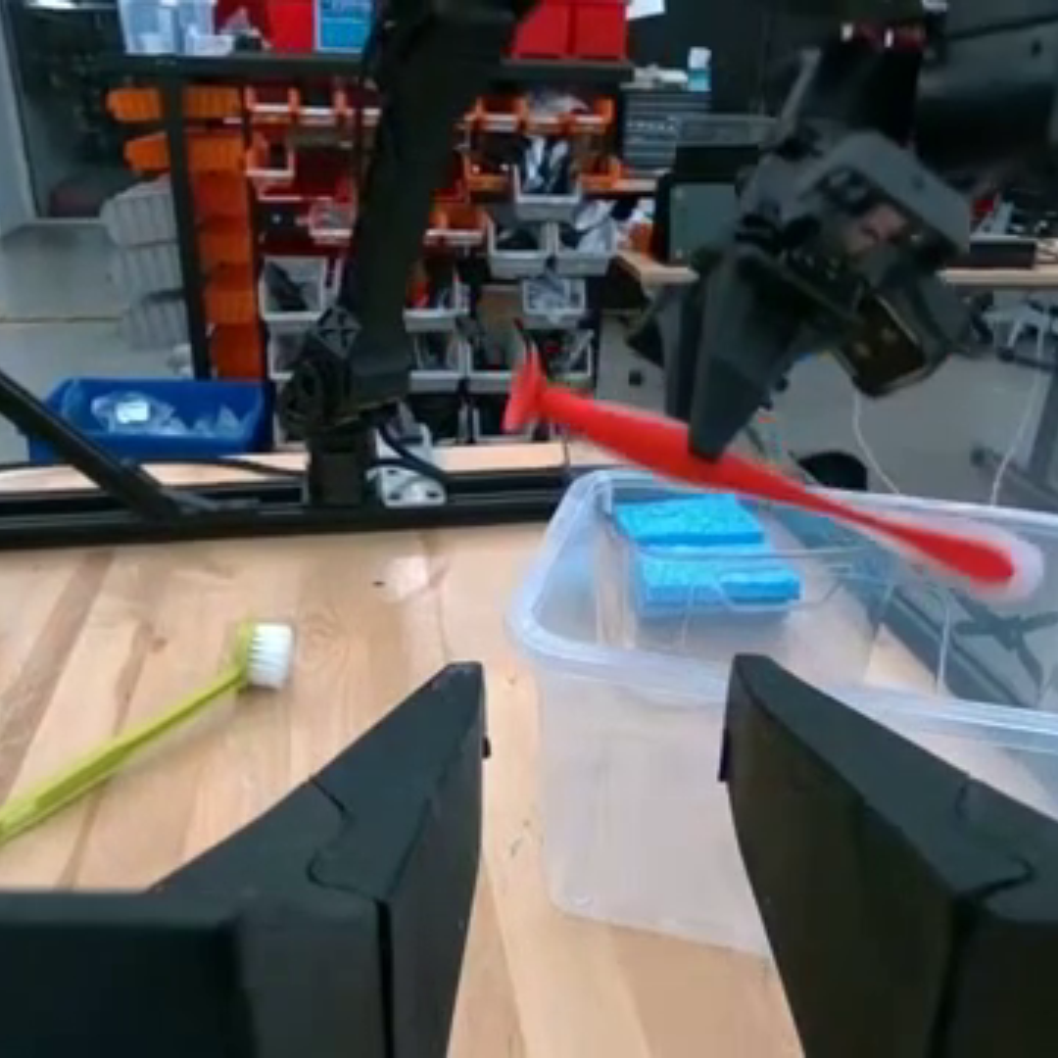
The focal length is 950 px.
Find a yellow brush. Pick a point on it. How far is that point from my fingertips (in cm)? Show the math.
Where the fingertips would meet: pixel (597, 696), depth ~ 10.9 cm
Yellow brush: pixel (260, 659), depth ~ 56.8 cm
Forward = object depth - fingertip depth = 56.8 - 10.9 = 45.9 cm
Right of the fingertips ~ -15.7 cm
Down from the fingertips ~ 5.6 cm
Distance = sqrt(forward**2 + right**2 + down**2) = sqrt(45.9**2 + (-15.7)**2 + 5.6**2) = 48.8 cm
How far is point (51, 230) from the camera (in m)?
5.569
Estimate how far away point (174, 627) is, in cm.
63.1
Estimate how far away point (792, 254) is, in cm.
35.7
